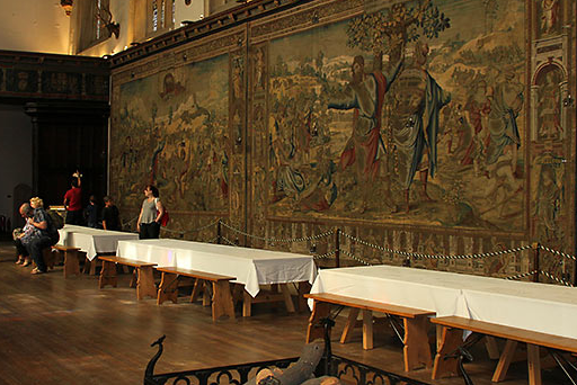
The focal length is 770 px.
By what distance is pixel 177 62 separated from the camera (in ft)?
55.9

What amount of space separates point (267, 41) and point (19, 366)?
857cm

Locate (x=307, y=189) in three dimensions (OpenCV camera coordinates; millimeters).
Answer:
(294, -46, 12489)

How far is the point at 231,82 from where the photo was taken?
14.8 meters

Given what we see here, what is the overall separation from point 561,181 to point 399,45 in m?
3.20

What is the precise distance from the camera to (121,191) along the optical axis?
2025cm

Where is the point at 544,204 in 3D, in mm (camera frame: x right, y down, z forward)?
(2791, 128, 8647)

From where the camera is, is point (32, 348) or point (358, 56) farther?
point (358, 56)

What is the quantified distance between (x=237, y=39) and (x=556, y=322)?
1010 cm

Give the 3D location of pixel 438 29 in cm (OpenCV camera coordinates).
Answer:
(193, -210, 1008)

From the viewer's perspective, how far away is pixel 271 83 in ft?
44.6

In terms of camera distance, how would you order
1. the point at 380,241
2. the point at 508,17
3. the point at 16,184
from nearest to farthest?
the point at 508,17 → the point at 380,241 → the point at 16,184

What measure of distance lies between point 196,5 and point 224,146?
11.7ft

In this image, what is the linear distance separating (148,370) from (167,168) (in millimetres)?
13323

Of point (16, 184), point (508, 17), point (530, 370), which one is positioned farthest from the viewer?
point (16, 184)

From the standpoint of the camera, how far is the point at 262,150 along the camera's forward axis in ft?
45.3

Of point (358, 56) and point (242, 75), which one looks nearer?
point (358, 56)

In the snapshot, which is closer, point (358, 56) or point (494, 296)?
point (494, 296)

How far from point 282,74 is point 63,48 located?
40.5ft

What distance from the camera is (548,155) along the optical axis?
28.4ft

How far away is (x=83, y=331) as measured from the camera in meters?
8.07

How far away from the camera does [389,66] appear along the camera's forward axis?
426 inches

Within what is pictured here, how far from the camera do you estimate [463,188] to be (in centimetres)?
963
